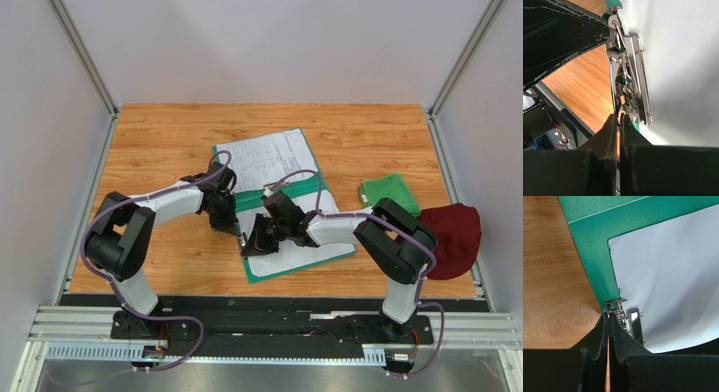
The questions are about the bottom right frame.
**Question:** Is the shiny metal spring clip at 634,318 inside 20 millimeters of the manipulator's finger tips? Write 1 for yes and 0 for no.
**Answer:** 0

